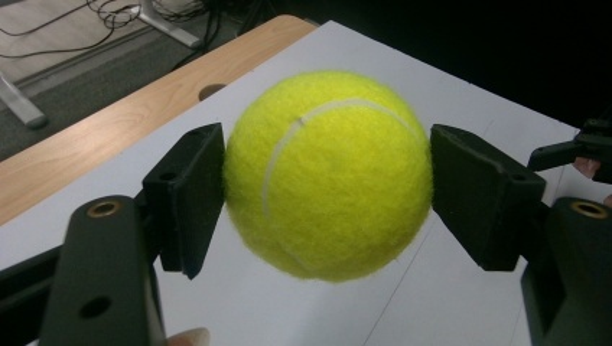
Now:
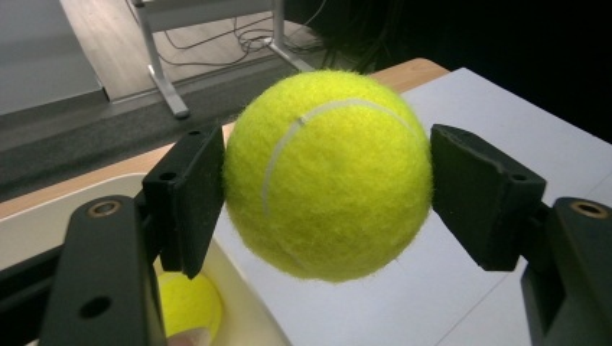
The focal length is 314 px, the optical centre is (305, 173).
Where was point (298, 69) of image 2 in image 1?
[178, 41]
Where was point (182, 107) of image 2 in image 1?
[35, 113]
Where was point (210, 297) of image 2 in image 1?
out of view
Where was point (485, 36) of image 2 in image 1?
out of view
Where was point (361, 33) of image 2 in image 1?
out of view
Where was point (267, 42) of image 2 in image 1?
[135, 12]
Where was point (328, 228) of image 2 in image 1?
moved
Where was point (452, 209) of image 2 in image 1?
on the gripper
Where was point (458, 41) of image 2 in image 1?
out of view
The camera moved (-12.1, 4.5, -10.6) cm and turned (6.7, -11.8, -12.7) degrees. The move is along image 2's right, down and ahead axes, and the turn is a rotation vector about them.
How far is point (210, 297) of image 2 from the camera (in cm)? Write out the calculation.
In image 1: out of view, so can't triangulate
Depth: about 24.8 cm
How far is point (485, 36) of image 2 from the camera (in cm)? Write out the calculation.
In image 1: out of view, so can't triangulate
Depth: about 123.3 cm
